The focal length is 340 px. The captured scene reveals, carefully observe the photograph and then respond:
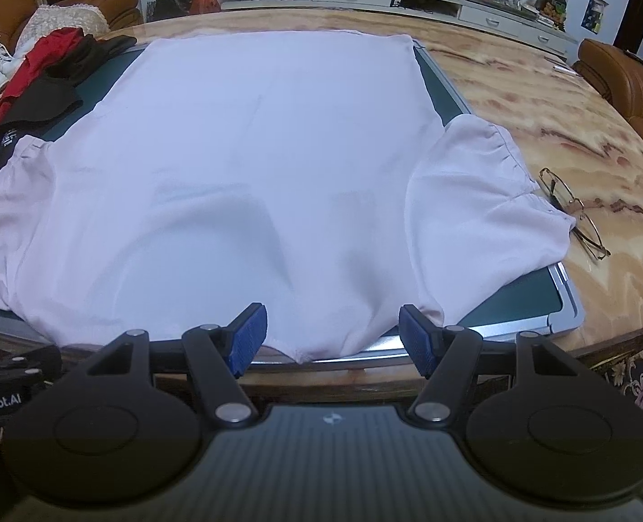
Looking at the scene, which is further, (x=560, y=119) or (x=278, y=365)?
(x=560, y=119)

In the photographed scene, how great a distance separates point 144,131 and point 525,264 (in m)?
0.39

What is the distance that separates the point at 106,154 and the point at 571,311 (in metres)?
0.46

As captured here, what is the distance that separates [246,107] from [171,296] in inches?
8.82

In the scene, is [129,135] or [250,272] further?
[129,135]

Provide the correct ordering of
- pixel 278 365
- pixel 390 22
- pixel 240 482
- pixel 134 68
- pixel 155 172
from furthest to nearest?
pixel 390 22 > pixel 134 68 > pixel 155 172 > pixel 278 365 > pixel 240 482

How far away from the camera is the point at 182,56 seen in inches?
16.45

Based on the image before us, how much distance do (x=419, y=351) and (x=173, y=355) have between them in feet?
0.24

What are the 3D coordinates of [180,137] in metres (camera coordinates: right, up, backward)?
(-0.140, 0.119, -0.295)

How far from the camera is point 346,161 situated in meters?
0.28

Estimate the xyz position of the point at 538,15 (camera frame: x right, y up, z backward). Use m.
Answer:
(1.430, 1.613, -1.429)

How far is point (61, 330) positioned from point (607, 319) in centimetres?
45.7

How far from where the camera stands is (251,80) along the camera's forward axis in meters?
0.36

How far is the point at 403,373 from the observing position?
0.681ft

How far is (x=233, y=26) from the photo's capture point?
561 millimetres

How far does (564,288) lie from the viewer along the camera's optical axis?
9.28 inches

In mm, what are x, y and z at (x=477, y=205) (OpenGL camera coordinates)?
(139, 48, -275)

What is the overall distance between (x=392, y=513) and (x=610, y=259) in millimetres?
397

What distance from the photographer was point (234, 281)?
8.38 inches

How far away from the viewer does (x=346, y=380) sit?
20.6 cm

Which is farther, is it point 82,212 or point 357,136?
point 357,136

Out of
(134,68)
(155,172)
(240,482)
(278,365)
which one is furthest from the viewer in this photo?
(134,68)

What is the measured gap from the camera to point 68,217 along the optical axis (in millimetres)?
228
